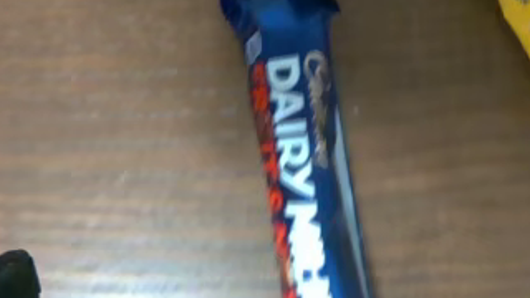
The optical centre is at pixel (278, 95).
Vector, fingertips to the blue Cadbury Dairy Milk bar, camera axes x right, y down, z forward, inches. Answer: (0.0, -2.3, 2.6)
